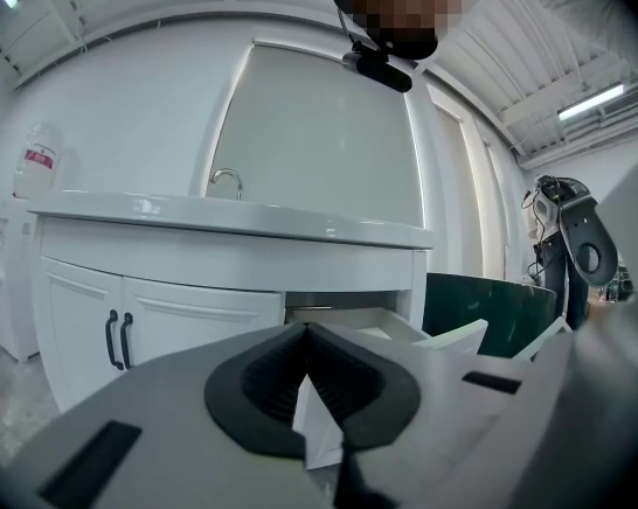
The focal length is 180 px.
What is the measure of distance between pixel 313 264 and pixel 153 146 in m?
1.008

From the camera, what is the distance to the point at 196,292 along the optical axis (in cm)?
24.9

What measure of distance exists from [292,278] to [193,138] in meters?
0.894

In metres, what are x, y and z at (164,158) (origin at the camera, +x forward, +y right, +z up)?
(0.587, -0.739, 0.454)

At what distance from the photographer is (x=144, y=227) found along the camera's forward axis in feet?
0.718

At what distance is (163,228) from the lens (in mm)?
231

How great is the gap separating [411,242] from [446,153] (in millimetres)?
1454

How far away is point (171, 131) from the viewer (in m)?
0.587

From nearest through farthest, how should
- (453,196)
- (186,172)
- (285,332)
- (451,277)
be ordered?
(285,332) < (451,277) < (186,172) < (453,196)

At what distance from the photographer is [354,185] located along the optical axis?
42.29 inches

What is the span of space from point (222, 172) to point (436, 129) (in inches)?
67.66

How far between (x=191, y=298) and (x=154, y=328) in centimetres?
9.6

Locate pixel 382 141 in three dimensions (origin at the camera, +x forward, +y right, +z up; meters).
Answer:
(1.164, 0.504, 0.851)

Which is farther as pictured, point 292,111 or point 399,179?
point 399,179

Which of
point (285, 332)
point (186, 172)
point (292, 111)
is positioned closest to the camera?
point (285, 332)

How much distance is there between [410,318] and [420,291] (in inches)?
2.60

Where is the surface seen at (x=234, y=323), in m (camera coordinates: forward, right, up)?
(0.269, -0.140, -0.119)

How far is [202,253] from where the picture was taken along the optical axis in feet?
0.833

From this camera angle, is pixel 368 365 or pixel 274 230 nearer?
pixel 368 365

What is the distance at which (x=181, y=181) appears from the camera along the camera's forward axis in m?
0.624

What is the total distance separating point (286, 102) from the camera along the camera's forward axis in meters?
0.944

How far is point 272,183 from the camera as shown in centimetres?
91.9

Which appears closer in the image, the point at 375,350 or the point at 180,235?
the point at 375,350
